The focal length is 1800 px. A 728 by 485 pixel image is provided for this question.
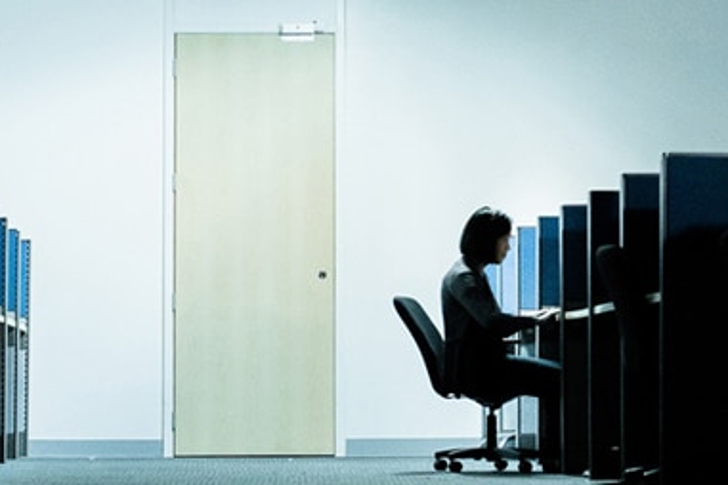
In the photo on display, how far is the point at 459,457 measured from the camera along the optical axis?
8.16 meters

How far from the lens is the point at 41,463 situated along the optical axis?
9303 mm

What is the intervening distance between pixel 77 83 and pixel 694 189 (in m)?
5.69

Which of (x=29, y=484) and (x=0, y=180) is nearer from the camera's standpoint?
(x=29, y=484)

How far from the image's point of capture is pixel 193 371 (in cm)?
1053

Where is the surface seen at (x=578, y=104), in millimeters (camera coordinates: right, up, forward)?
(1282, 830, 10756)

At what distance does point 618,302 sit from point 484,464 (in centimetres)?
329

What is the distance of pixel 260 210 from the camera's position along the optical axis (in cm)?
1056

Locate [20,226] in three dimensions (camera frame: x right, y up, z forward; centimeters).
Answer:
(-198, 9, 1050)

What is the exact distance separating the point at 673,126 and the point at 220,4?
2.81 metres

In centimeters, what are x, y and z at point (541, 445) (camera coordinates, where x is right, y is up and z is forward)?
(80, -92, 809)

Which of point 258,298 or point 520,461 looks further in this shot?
point 258,298

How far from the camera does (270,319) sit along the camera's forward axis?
1056cm

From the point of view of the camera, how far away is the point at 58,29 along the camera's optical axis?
10.6m

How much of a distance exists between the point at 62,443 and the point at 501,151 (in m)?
3.09

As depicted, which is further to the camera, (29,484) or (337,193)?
(337,193)

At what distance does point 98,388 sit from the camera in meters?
10.6

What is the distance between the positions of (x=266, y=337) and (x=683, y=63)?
3.00 metres

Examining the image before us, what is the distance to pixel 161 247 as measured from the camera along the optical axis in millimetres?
10565

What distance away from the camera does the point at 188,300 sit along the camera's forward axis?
10.6 meters

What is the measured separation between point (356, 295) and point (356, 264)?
18 cm
